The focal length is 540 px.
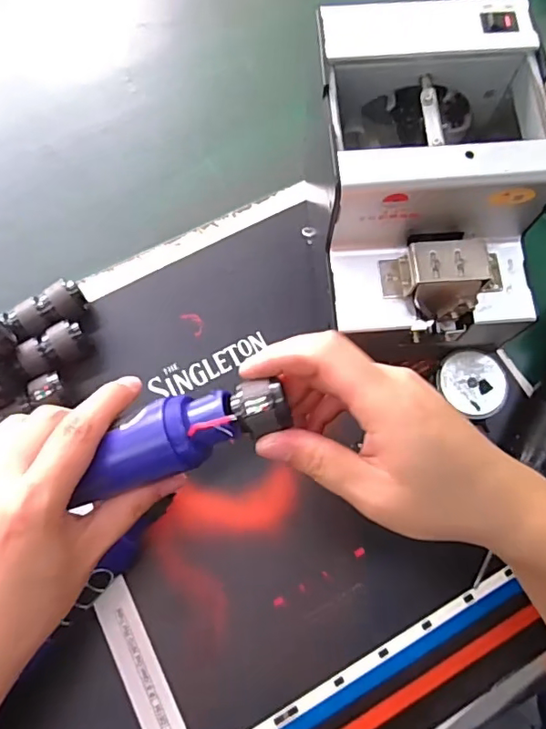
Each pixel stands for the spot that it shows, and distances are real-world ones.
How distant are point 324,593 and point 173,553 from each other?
0.336 ft

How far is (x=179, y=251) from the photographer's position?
0.42 m

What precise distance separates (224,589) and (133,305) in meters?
0.21

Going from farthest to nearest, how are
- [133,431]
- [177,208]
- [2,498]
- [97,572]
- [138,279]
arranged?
1. [177,208]
2. [138,279]
3. [97,572]
4. [133,431]
5. [2,498]

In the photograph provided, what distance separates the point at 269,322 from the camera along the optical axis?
1.313 ft

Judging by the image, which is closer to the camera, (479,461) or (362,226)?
(479,461)

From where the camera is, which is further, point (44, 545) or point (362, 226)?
point (362, 226)

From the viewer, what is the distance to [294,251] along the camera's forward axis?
1.358 ft

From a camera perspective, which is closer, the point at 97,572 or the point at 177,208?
the point at 97,572

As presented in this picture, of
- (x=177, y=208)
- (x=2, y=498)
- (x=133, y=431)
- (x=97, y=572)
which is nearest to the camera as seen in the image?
(x=2, y=498)

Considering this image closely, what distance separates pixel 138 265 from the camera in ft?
1.38

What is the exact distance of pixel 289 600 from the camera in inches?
14.01

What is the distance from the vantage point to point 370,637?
0.35m

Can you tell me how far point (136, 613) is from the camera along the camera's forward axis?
1.159ft

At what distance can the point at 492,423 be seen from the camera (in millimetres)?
389

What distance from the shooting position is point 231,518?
0.37 m

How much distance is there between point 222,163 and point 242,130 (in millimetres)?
35

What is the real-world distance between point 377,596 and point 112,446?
0.20m

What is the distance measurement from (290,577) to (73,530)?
15.0 centimetres

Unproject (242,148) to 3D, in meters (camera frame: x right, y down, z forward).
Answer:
(-0.027, -0.189, 0.460)

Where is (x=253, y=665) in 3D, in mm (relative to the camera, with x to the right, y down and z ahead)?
(-12, 189, 345)

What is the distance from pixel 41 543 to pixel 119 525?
0.147 feet

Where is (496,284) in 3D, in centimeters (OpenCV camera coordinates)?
(13.7, -5.0, 32.9)
